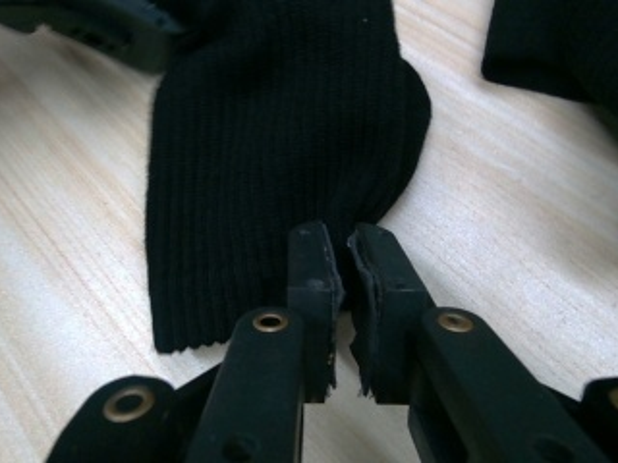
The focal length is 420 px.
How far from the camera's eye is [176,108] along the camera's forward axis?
0.378 feet

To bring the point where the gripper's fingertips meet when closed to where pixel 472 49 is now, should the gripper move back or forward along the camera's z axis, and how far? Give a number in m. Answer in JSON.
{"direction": "forward", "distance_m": 0.029}

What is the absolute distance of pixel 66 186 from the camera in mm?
139

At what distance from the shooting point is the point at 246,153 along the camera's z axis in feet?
0.34

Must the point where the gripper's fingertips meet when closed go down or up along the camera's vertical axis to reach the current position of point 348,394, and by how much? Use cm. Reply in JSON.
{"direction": "down", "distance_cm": 3.5}

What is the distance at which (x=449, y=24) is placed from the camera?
14.7 cm

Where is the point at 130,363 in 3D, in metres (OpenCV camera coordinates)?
(-0.050, 0.037, 0.115)

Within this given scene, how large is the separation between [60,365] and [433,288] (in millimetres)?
107

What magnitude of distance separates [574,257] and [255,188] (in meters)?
0.09

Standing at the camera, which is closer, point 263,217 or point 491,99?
point 263,217

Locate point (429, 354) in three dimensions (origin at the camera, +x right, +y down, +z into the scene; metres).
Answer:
(0.018, 0.018, 0.062)

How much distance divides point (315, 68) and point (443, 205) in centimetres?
5.4

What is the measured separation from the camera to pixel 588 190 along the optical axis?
120 millimetres

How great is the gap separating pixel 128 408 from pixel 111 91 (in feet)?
0.44

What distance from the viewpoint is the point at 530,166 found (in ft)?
0.41

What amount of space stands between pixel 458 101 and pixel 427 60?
19 mm

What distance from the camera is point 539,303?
0.361 ft

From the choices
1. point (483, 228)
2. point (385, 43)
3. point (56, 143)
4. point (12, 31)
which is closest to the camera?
point (385, 43)

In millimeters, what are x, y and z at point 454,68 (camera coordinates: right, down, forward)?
(48, -54, 140)

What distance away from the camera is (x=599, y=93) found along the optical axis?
11.3 centimetres

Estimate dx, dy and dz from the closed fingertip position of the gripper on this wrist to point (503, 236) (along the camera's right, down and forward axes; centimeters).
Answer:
(4.7, -0.5, 0.5)

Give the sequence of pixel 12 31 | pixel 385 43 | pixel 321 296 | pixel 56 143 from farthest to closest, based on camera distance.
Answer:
pixel 12 31, pixel 56 143, pixel 385 43, pixel 321 296

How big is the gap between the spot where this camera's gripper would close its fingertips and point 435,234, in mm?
31

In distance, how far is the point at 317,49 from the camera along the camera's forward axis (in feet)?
0.33

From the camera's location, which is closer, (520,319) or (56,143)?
(520,319)

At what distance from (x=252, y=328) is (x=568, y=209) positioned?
0.330 ft
